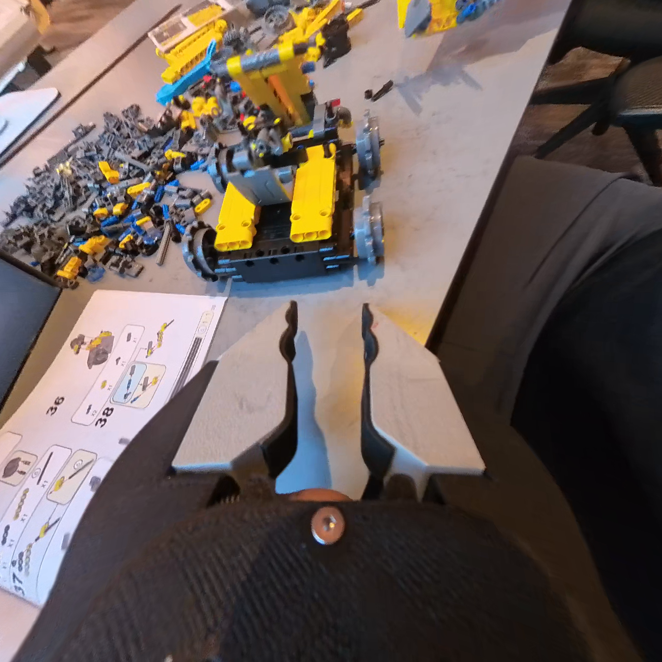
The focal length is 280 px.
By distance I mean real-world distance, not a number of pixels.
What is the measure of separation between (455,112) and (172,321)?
0.897ft

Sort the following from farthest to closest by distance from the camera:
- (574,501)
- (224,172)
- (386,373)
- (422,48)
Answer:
1. (422,48)
2. (224,172)
3. (574,501)
4. (386,373)

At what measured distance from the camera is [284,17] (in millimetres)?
332

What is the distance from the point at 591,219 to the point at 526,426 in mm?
202

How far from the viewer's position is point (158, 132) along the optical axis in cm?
29.5

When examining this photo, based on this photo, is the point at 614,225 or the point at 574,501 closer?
the point at 574,501

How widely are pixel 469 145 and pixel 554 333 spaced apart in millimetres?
149

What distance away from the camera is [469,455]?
65mm

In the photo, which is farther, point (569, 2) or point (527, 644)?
point (569, 2)

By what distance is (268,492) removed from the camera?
0.190ft

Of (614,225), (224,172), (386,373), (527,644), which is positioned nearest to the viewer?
(527,644)

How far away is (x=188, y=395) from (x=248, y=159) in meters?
0.113

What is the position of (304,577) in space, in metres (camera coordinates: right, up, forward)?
(-0.004, -0.039, 0.044)

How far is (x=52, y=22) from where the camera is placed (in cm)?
307.9

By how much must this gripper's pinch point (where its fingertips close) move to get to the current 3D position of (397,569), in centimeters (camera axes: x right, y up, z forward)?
(1.1, -5.3, -10.8)

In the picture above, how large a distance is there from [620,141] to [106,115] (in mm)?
1424

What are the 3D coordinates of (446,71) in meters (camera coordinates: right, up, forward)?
(0.103, 0.231, 0.247)

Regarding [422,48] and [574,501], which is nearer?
[574,501]

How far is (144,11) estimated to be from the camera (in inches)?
19.93

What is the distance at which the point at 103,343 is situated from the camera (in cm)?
20.4

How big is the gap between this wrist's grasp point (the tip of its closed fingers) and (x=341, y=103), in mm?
228

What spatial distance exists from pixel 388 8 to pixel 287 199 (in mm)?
338

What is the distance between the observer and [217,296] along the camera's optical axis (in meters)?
0.201

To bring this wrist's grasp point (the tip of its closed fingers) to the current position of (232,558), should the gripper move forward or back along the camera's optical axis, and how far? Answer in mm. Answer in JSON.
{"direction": "back", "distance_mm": 107}

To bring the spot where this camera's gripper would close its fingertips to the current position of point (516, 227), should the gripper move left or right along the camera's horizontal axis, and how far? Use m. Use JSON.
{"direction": "right", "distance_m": 0.178}

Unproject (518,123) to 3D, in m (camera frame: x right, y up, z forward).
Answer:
(0.138, 0.153, 0.204)

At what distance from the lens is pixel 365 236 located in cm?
15.3
